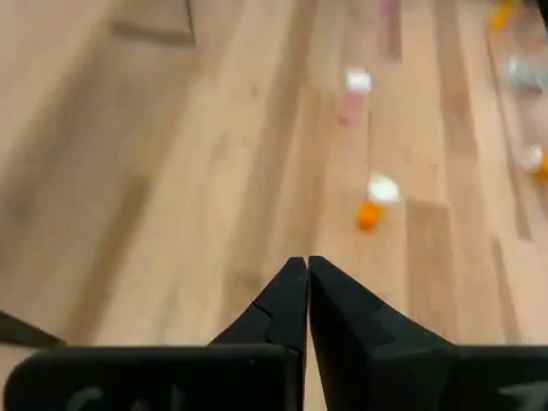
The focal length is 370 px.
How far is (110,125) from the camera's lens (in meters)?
0.421

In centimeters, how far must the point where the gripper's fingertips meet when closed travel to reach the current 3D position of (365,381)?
5.2

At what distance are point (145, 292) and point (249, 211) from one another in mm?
125

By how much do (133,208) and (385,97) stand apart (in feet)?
1.108

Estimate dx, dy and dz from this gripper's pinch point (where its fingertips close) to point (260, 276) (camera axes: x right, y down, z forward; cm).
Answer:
(-2.2, 4.6, 23.4)

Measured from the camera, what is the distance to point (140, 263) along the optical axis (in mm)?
341

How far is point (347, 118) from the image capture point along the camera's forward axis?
45.5 cm

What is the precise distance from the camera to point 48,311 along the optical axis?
312 millimetres

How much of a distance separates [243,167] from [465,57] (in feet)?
1.245

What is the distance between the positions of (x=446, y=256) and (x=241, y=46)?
37.4cm

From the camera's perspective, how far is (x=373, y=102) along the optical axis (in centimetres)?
47.3

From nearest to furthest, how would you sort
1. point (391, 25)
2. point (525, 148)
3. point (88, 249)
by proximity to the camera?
point (88, 249) < point (525, 148) < point (391, 25)

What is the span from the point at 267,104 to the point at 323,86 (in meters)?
0.082

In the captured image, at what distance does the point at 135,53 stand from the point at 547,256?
0.540 metres

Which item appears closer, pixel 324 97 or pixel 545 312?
pixel 545 312

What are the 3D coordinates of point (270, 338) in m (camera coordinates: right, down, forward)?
(-0.001, 0.022, 0.061)

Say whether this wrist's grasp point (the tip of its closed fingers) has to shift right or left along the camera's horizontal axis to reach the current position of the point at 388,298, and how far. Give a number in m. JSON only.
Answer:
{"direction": "right", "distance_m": 0.097}

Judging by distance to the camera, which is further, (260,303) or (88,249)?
(88,249)

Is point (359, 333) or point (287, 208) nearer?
point (359, 333)

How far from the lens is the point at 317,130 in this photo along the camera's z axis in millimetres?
441

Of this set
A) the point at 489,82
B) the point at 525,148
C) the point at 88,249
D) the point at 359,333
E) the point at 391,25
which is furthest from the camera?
the point at 391,25

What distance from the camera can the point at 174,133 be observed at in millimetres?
422

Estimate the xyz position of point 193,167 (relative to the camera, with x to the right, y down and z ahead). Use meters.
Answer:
(-0.087, -0.041, 0.400)

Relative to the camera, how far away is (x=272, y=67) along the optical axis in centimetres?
49.1

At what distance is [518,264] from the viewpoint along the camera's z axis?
1.218 ft

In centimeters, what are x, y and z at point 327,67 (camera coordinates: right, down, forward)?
(7.2, -18.6, 50.0)

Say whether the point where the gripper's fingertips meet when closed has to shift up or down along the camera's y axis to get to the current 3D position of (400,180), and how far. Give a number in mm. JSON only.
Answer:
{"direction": "up", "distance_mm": 47}
